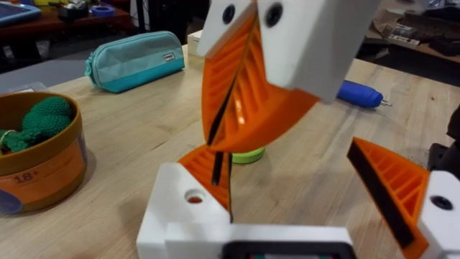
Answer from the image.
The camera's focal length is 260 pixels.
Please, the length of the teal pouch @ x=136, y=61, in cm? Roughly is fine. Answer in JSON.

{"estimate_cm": 23}

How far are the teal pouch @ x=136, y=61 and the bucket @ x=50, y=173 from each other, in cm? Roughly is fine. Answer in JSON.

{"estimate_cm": 34}

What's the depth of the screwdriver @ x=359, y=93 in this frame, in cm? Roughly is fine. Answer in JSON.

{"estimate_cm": 58}

